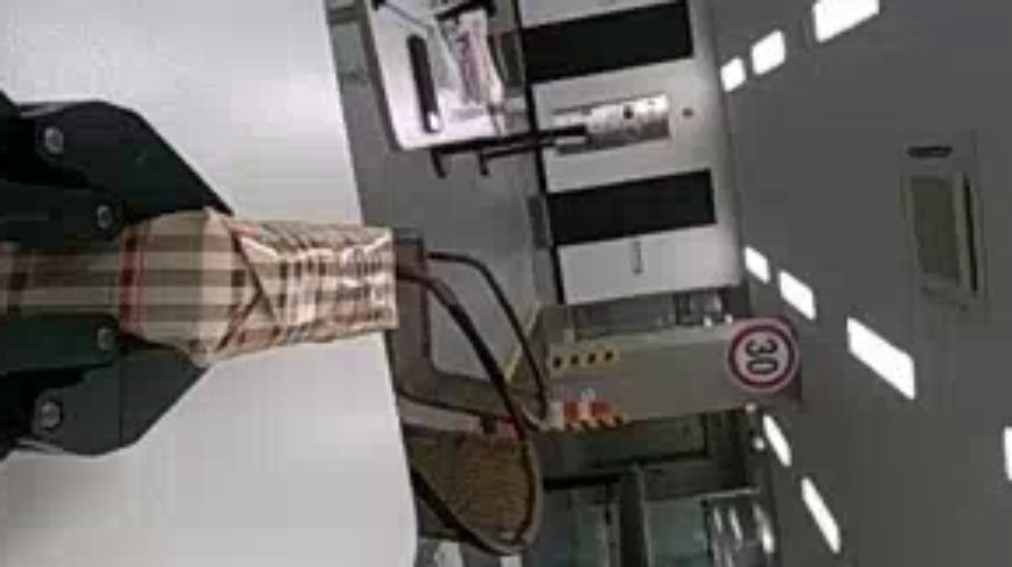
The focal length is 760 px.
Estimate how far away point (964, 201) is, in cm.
374.5
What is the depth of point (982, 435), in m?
3.959
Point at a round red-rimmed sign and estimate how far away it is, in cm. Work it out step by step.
Position in the image: (765, 341)
Edge pixels: (765, 320), (765, 393)
Size in the image = 393 - 320 = 73 px
Real size: about 47.1 cm
Depth = focal length * real size / size in the image = 760 * 47.1 / 73 = 490.4 cm
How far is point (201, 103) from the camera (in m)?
0.356
